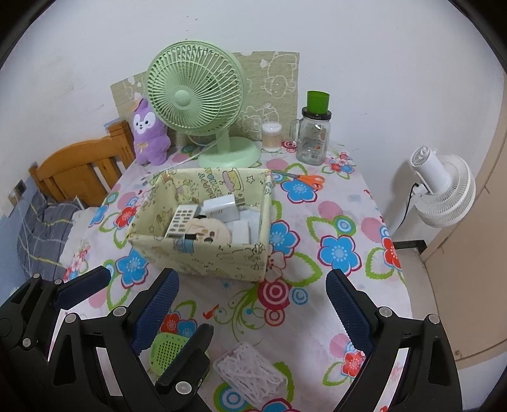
Prompt: Ranking the objects by how close they appear to the image's bottom edge, closest first, does the green cup at (318, 103) rank above the green perforated gadget at (168, 349)?
Response: No

Prompt: If the photo were rotated 90 degrees clockwise, which would be further right: the green perforated gadget at (168, 349) or the cotton-swab jar at (272, 136)?
Response: The cotton-swab jar

Prompt: Starting at the green cup at (318, 103) and applying the offset to the green perforated gadget at (168, 349) twice, on which side of the green perforated gadget at (168, 349) do you land, left or right?
Response: Left

Prompt: After the wrist spins the camera half a turn around its viewing axis, where would the green perforated gadget at (168, 349) be relative to the green cup at (318, 103): left or right?
Response: Right

